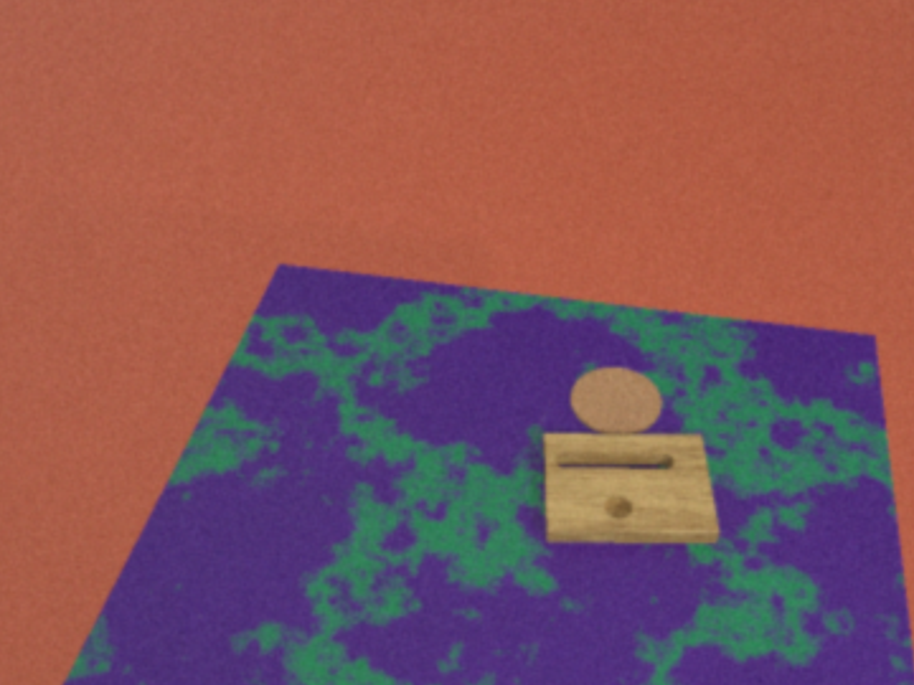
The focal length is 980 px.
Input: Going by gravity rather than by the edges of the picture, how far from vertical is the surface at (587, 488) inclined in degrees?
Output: about 90°
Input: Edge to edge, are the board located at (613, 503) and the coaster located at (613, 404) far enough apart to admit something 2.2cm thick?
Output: no
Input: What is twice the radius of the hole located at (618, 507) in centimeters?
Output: about 2.4cm
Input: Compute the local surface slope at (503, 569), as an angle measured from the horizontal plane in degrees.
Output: about 0°
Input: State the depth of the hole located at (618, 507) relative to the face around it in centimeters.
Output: about 1.3cm
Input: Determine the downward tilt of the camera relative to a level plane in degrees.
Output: about 44°
